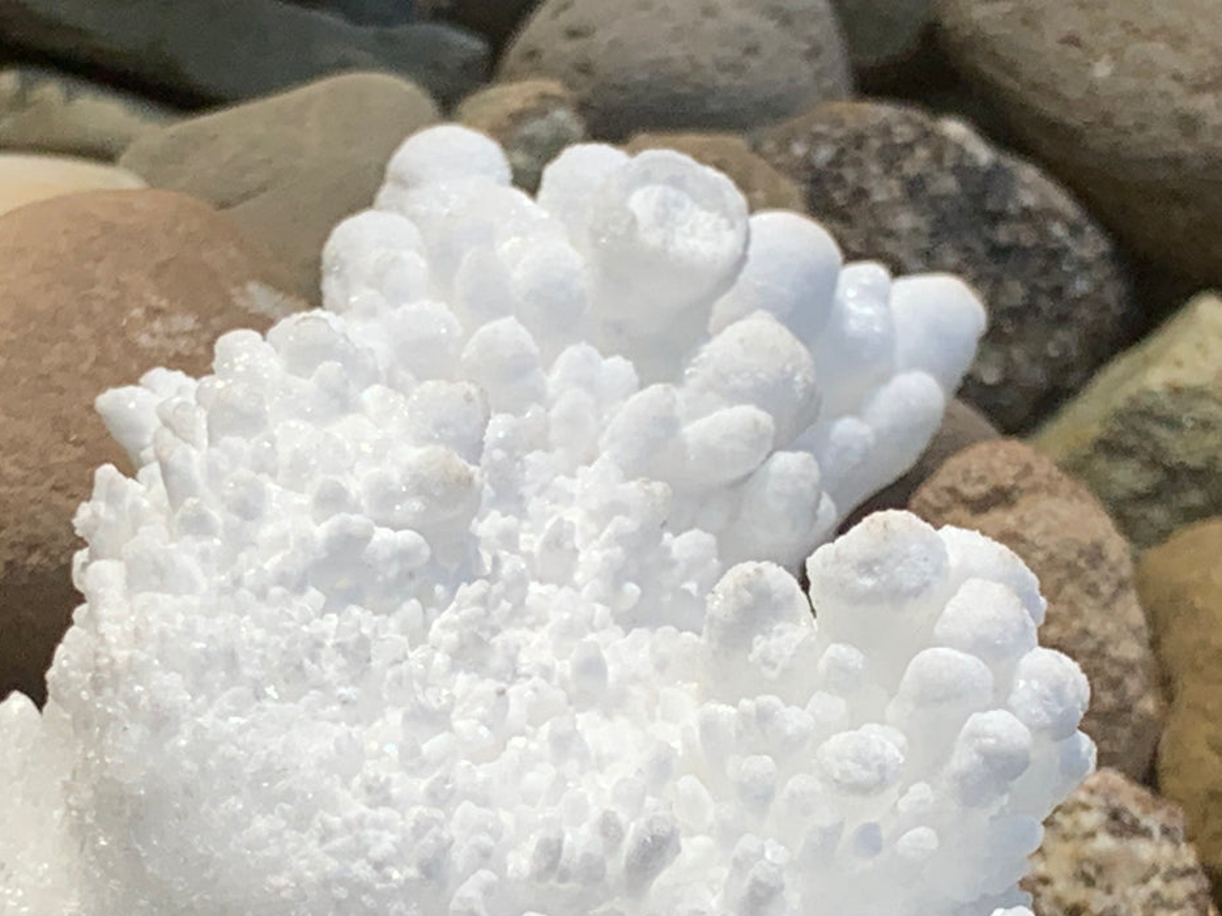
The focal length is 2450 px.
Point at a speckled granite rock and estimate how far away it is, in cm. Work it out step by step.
Location: (969, 237)
Edge pixels: (810, 111), (1108, 353)
Apparent size = sqrt((1108 - 810)**2 + (353 - 111)**2) = 384 px
Physical size ~ 4.1 cm
Depth = focal length * physical size / apparent size = 2450 * 4.1 / 384 = 26.2 cm
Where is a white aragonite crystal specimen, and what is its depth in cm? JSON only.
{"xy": [515, 789], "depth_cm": 17.1}
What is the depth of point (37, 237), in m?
0.216
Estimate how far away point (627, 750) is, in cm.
17.5
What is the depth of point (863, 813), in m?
0.173
